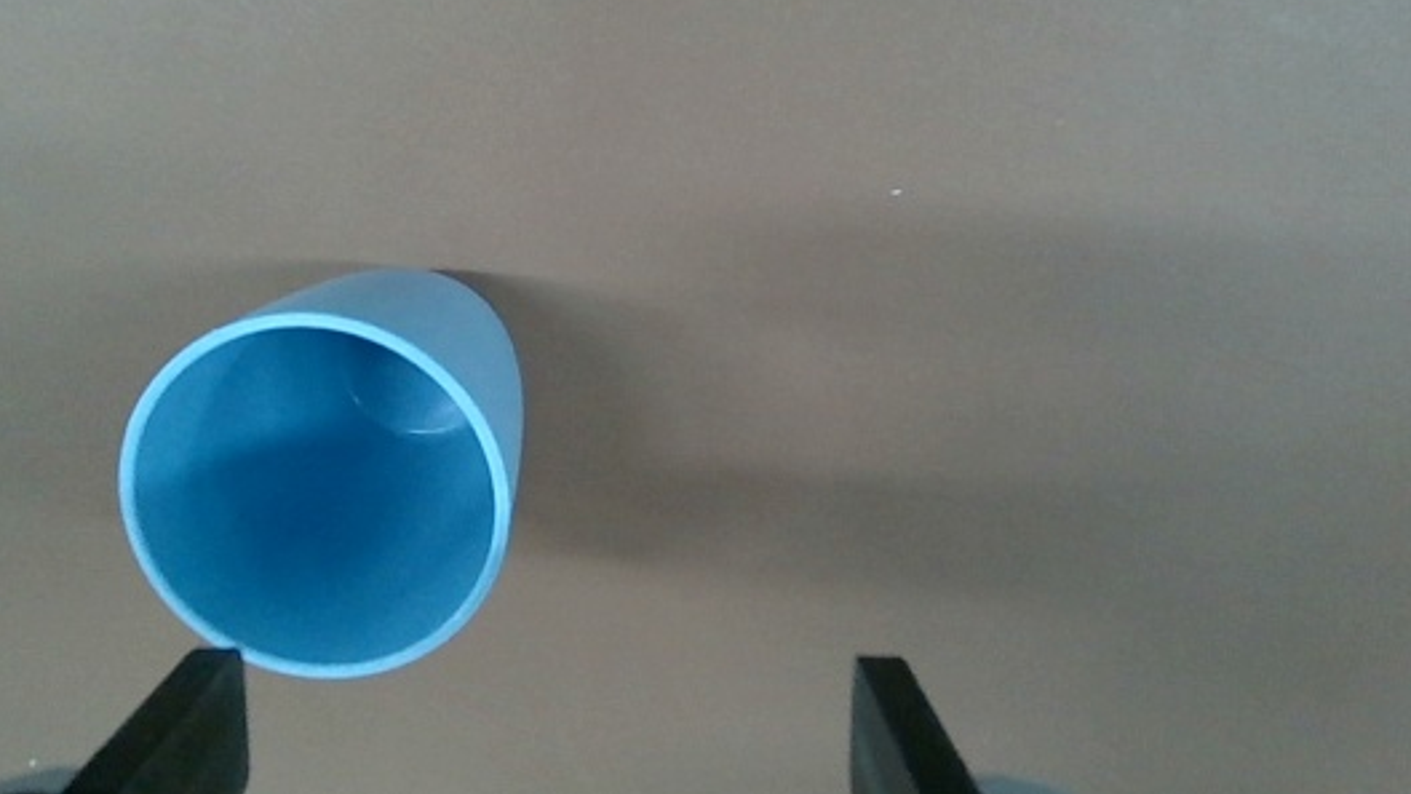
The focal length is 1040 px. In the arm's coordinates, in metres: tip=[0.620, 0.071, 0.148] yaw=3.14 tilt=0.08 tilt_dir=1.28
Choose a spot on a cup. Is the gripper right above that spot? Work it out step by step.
Cup: at (319, 458)
Where the gripper would land: (597, 404)
Error right in the image ≈ -0.075 m
Error up in the image ≈ -0.005 m
Image right, in the arm's axes = (cos(yaw), sin(yaw)) = (cos(3.14), sin(3.14)) = (-1.000, 0.002)
Image up, in the arm's axes = (-sin(yaw), cos(yaw)) = (-0.002, -1.000)
Move = error right × image right + error up × image up = -0.075 × (-1.000, 0.002) + (-0.005) × (-0.002, -1.000) = (0.075, 0.005) m
Goal = tip + move = (0.620, 0.071) + (0.075, 0.005) = (0.695, 0.076) m
Distance to move = √(0.075² + 0.005²) = 0.075 m
Lined up (within 0.02 m)? 0.075 ≥ 0.02, so no
